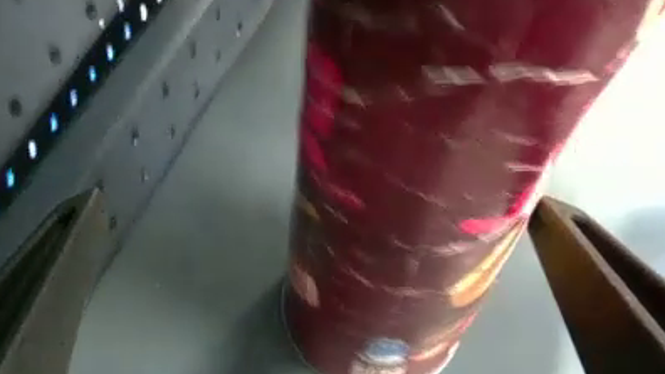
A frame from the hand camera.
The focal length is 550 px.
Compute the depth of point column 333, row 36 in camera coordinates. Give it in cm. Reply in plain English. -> Point column 333, row 36 is at a depth of 10 centimetres.
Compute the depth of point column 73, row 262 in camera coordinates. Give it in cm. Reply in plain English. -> Point column 73, row 262 is at a depth of 10 centimetres.
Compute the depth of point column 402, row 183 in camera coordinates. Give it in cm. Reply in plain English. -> Point column 402, row 183 is at a depth of 11 centimetres.
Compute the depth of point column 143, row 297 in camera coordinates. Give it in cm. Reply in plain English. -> Point column 143, row 297 is at a depth of 19 centimetres.
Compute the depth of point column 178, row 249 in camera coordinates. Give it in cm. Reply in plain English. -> Point column 178, row 249 is at a depth of 21 centimetres.
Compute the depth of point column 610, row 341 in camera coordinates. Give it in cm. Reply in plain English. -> Point column 610, row 341 is at a depth of 10 centimetres.
